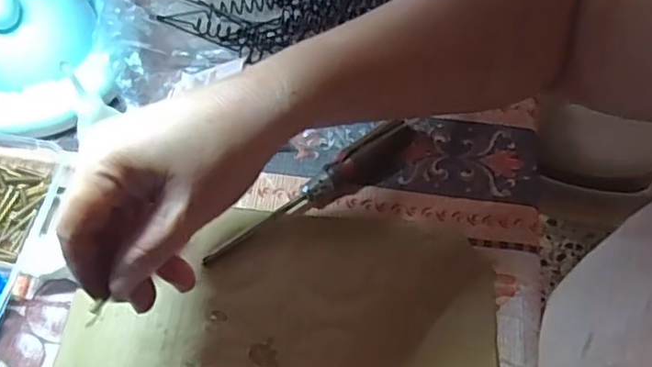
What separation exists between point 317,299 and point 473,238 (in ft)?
0.347

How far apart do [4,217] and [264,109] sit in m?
0.218

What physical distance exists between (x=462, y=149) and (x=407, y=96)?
10.6 cm

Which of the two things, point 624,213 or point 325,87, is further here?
point 624,213

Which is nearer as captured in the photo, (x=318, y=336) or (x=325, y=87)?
(x=325, y=87)

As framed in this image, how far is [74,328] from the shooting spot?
35.0 cm

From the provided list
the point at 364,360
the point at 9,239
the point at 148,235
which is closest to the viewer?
the point at 148,235

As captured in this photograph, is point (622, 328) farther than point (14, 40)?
No

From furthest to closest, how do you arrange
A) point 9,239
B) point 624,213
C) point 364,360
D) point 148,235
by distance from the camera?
1. point 624,213
2. point 9,239
3. point 364,360
4. point 148,235

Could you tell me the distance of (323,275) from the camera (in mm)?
366

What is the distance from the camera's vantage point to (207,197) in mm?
265

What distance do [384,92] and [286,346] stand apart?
151 mm

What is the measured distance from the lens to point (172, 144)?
256mm

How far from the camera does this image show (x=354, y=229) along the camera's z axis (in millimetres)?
383

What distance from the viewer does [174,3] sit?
47.8 cm

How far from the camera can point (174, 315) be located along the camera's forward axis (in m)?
0.353

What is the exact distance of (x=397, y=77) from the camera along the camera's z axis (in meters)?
0.314

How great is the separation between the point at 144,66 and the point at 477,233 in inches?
9.69

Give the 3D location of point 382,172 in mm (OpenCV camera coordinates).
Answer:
(37, -7, 402)

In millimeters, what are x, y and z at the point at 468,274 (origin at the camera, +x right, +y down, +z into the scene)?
(86, 55, 370)

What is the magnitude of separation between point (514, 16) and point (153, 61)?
0.773ft

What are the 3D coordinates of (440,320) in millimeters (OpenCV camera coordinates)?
(66, 79, 354)

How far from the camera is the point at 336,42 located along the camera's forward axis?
11.53 inches
